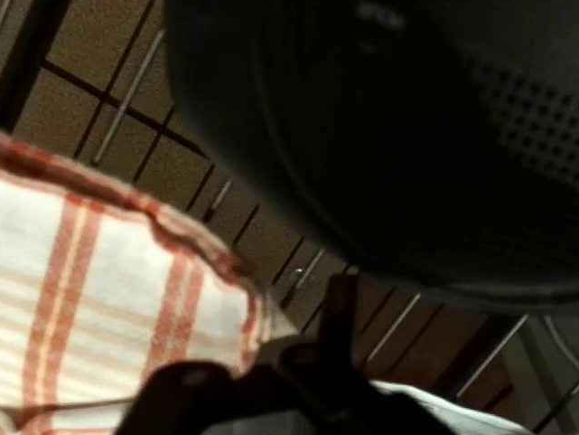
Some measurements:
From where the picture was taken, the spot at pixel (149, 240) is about 0.169 meters away.
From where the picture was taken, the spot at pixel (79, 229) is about 0.168 meters away.
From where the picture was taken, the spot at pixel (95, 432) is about 0.180 meters away.
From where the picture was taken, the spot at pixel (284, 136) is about 0.114 meters away.
